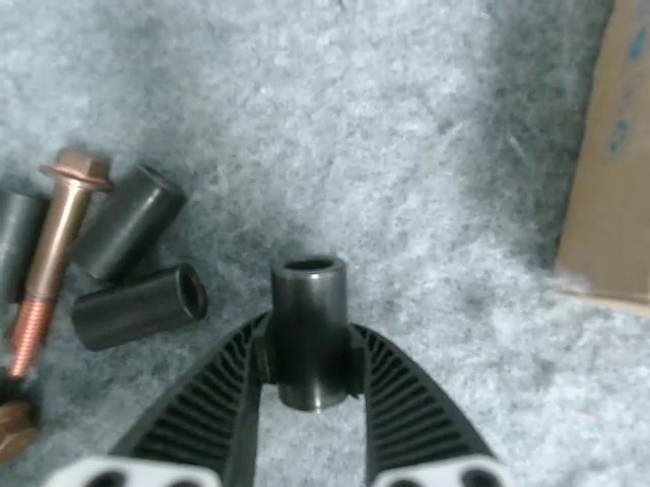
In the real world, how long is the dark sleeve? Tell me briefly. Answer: Estimated 4.2 cm.
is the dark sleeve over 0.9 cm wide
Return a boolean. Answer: true
